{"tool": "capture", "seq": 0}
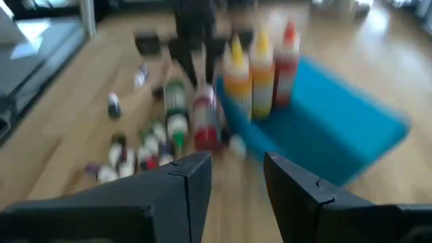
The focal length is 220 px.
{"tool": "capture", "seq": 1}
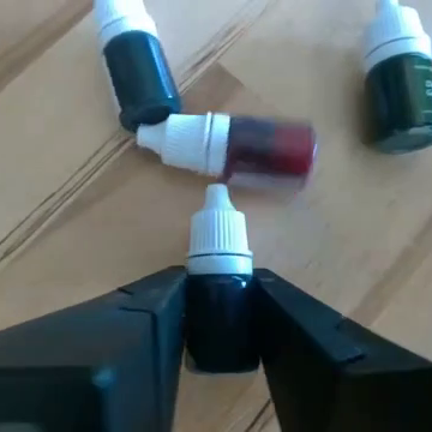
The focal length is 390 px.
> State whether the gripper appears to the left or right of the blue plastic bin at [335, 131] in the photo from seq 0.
Left
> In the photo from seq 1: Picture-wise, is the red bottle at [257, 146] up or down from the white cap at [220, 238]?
Up
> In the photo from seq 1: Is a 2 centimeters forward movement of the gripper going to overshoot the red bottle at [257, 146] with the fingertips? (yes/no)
Yes
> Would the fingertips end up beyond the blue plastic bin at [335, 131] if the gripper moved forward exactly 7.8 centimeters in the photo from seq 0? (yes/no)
No
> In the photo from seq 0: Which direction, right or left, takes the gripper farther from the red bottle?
Left
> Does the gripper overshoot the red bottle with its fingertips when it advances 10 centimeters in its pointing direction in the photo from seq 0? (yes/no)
No
